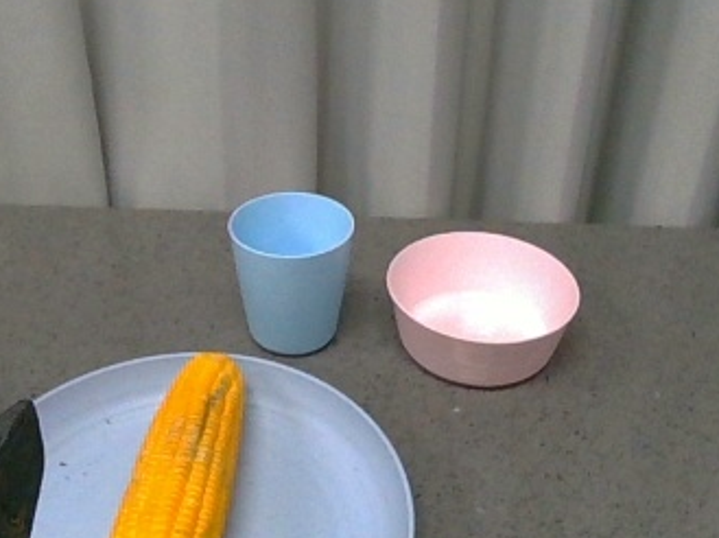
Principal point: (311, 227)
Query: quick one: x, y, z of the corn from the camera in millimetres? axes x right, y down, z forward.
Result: -62, 131, 373
